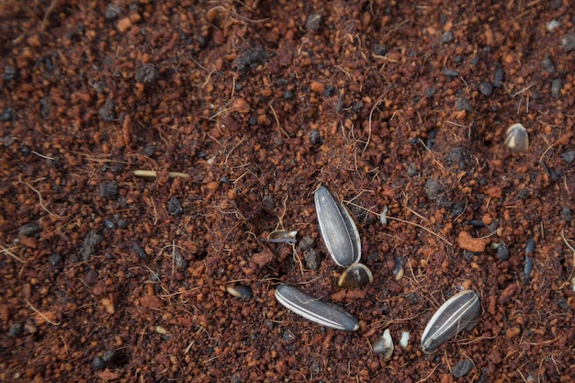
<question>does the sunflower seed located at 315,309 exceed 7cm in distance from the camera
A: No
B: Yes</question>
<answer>B</answer>
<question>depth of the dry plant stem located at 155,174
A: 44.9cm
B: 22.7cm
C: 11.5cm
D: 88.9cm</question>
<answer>C</answer>
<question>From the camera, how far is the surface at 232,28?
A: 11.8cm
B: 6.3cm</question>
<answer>A</answer>
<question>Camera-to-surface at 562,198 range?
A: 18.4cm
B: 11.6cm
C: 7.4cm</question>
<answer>B</answer>
